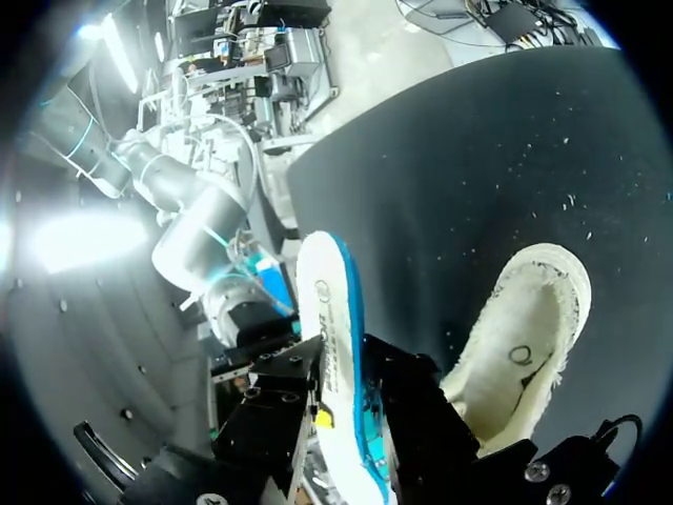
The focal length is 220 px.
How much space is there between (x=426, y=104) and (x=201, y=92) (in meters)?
1.979

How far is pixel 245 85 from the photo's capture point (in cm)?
257.9

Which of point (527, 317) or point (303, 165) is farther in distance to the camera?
point (303, 165)

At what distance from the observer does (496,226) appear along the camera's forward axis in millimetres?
137

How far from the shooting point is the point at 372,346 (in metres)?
0.099

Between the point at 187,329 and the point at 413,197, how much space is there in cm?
555.0

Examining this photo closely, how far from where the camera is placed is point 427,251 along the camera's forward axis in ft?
0.701

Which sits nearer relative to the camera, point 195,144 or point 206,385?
point 195,144

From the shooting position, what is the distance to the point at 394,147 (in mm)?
202

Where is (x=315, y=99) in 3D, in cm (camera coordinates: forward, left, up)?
(145.3, 21.7, 128.5)

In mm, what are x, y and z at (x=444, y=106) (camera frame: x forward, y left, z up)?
(134, -81, 122)

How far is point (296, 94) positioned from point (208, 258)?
6.697 feet

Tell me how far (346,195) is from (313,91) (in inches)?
66.77

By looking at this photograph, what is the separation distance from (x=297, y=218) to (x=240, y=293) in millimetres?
324

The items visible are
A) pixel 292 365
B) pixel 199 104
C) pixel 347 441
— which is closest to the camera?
pixel 292 365

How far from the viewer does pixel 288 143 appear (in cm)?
108.2

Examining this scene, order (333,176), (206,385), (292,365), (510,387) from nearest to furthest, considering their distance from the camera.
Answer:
(292,365) < (510,387) < (333,176) < (206,385)

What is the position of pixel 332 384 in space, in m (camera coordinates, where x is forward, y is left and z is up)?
(0.115, 0.006, -0.073)

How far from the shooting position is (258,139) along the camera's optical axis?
97.3 centimetres

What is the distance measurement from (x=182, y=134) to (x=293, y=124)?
1227 mm

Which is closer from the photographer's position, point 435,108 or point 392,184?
point 435,108

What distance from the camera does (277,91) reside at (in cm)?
152.9

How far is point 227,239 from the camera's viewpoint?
0.964 ft
